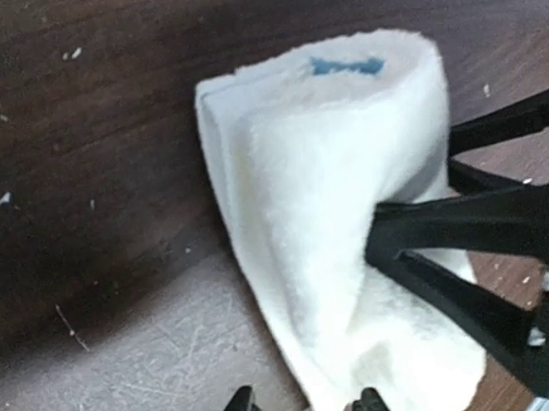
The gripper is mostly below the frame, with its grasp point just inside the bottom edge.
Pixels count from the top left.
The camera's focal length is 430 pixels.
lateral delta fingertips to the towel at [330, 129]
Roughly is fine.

5 mm to the right

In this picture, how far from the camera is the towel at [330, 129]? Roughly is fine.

roughly 93 mm

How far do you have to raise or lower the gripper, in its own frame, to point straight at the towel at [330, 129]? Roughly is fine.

60 mm up

